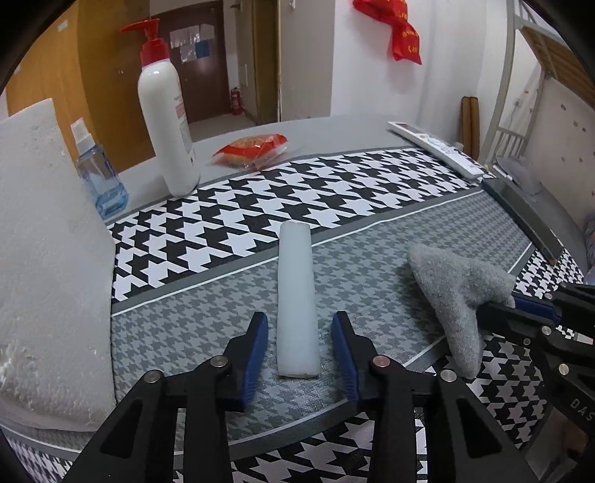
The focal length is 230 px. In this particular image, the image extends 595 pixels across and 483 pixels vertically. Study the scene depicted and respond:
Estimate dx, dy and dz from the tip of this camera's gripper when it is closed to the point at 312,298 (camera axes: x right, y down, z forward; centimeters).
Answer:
(0.8, -1.2, 0.2)

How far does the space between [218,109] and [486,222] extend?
12.364 feet

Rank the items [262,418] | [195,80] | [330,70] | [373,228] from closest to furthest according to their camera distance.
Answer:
[262,418], [373,228], [330,70], [195,80]

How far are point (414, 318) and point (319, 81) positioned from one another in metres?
1.391

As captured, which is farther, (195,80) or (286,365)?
(195,80)

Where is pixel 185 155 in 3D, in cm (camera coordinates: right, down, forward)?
(-11.2, -10.1, 18.7)

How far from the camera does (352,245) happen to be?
0.553ft

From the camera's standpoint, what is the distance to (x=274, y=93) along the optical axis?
2.073 meters

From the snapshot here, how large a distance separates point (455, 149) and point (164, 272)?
1.625 feet

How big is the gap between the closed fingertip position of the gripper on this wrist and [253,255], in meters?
0.059

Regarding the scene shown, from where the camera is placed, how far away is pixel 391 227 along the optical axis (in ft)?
0.589

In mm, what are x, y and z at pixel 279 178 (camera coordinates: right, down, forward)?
(-20, -84, 228)

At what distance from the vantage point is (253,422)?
0.305ft

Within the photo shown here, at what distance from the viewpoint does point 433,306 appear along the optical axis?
11.1 centimetres

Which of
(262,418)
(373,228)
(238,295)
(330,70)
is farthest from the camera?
(330,70)

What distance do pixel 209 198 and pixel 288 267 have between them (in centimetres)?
12.4

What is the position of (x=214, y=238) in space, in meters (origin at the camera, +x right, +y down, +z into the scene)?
(-0.068, -0.016, 0.174)

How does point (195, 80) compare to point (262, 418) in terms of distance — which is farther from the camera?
point (195, 80)

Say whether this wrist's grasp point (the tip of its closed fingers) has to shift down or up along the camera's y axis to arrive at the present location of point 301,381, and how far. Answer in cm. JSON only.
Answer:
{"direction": "down", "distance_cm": 3.0}

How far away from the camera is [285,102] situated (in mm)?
1532

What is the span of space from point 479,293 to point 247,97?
10.917ft

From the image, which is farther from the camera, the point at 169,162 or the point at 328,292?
the point at 169,162

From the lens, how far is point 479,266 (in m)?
0.100

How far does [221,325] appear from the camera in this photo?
5.06 inches

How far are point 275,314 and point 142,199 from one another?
8.57 inches

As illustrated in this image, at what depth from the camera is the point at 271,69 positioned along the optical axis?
183.6 cm

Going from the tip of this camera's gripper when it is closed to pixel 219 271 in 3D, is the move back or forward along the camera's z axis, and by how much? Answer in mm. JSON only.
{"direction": "forward", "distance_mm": 23}
